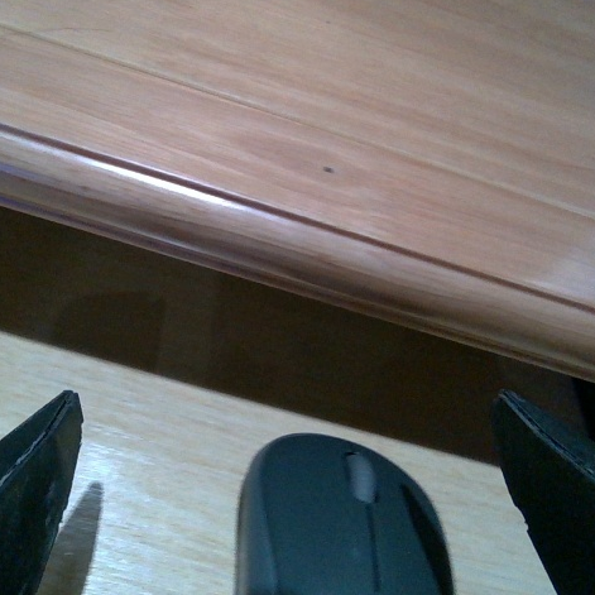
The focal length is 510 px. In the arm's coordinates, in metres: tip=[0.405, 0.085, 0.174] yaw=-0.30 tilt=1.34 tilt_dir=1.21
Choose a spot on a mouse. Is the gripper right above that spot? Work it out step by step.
Mouse: at (341, 521)
Going straight down, the gripper lands at: (208, 541)
Error right in the picture ~ 0.029 m
Error up in the picture ~ -0.003 m
Picture right, in the arm's axes = (cos(yaw), sin(yaw)) = (cos(-0.30), sin(-0.30)) = (0.955, -0.296)
Picture up, in the arm's axes = (-sin(yaw), cos(yaw)) = (0.296, 0.955)
Move = error right * picture right + error up * picture up = 0.029 * (0.955, -0.296) + (-0.003) * (0.296, 0.955) = (0.027, -0.011) m
Goal = tip + move = (0.405, 0.085) + (0.027, -0.011) = (0.432, 0.074) m
Distance to move = sqrt(0.027**2 + (-0.011)**2) = 0.029 m
Lined up (within 0.02 m)? 0.029 >= 0.02, so no
